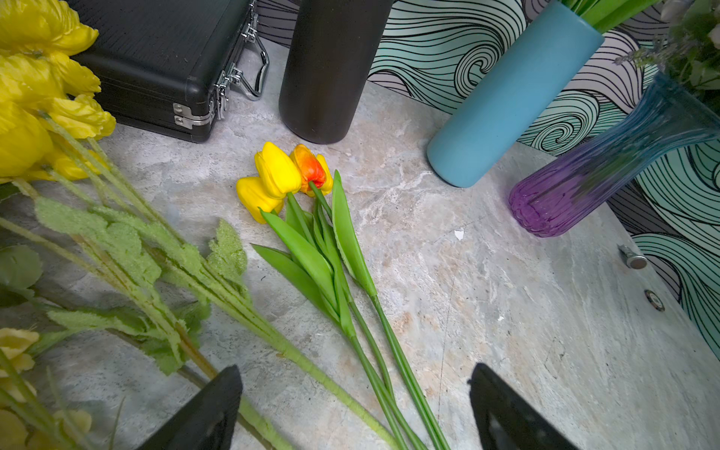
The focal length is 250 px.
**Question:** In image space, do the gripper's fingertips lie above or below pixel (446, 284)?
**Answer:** below

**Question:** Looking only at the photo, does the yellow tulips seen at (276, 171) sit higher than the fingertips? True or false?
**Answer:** true

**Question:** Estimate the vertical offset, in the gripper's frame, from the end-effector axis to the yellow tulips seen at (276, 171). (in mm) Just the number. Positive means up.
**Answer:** 31

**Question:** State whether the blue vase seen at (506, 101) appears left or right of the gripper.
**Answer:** right

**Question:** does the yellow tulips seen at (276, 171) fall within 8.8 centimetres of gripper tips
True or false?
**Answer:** false

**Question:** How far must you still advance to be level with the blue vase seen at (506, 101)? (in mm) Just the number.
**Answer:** 289

